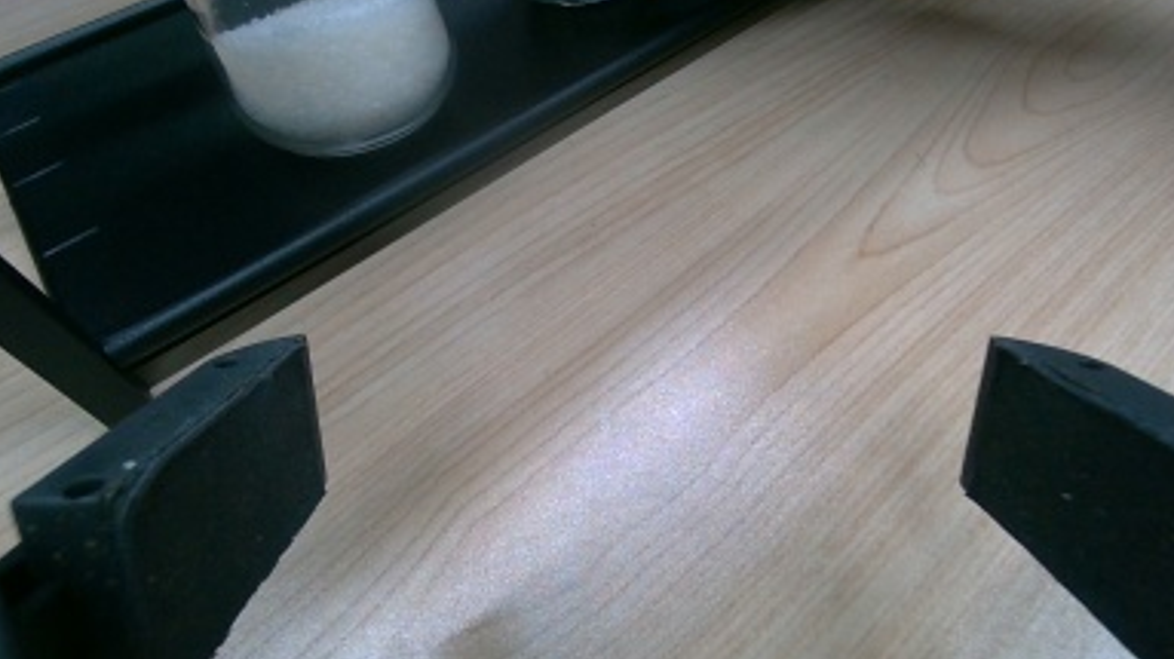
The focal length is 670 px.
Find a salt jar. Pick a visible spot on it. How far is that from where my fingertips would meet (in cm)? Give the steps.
Where the fingertips would meet: at (634, 360), depth ≈ 11.2 cm
Salt jar: at (323, 26), depth ≈ 16.0 cm
Ahead = object depth - fingertip depth = 16.0 - 11.2 = 4.8 cm
Right of the fingertips ≈ -7.0 cm
Down from the fingertips ≈ -7.8 cm
Total distance = √(ahead² + right² + down²) = √(4.8² + (-7.0)² + (-7.8)²) = 11.5 cm
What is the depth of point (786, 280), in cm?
15.2
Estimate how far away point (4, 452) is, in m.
0.151
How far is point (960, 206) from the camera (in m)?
0.160
